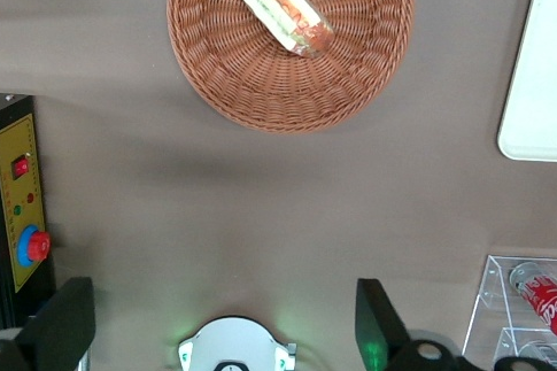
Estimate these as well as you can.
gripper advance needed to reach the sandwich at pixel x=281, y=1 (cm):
34.4
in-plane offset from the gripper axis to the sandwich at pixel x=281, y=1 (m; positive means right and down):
+0.036, -0.149
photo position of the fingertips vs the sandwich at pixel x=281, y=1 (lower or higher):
lower
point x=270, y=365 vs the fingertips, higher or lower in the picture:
lower
